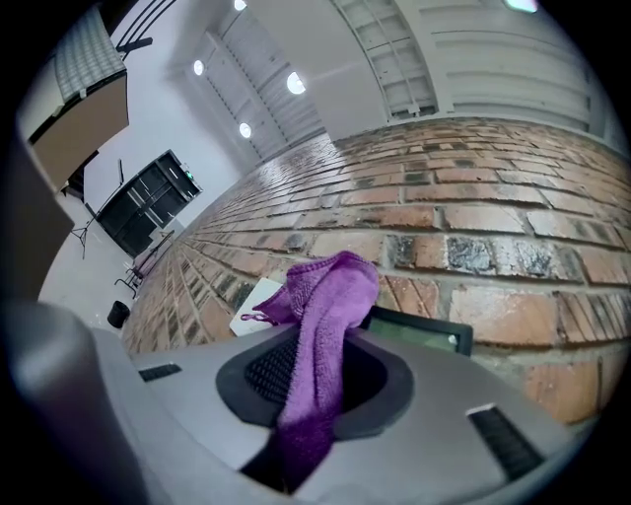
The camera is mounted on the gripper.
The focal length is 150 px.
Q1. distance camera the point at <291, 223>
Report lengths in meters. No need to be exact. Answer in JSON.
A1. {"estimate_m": 0.33}

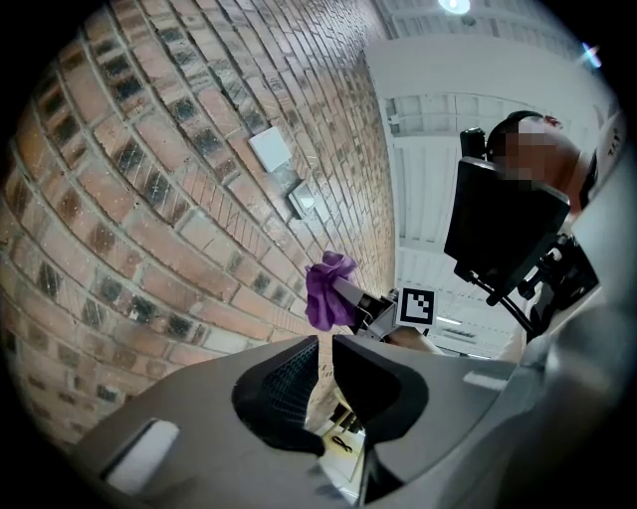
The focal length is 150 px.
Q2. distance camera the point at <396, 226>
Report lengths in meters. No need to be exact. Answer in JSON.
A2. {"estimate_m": 1.65}

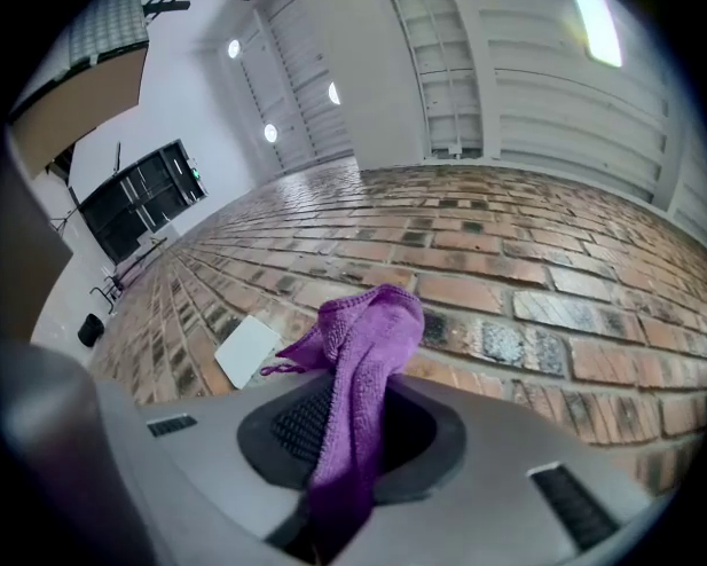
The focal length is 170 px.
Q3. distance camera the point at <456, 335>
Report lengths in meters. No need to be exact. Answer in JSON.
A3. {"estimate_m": 0.16}

